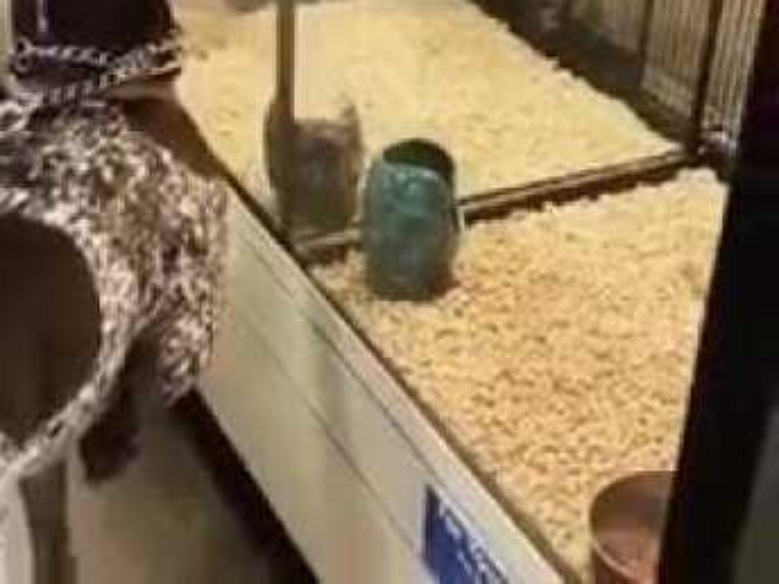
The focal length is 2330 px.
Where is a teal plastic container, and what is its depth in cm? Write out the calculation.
Position in the image: (411, 222)
Endpoints: (408, 299), (413, 141)
Size in the image = sqrt((413 - 408)^2 + (299 - 141)^2) = 158 px
Real size ≈ 14.0 cm
Distance = focal length * real size / size in the image = 2330 * 14.0 / 158 = 206.5 cm
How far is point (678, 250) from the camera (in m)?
2.166
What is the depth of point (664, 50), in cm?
231.7
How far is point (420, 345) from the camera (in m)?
1.989
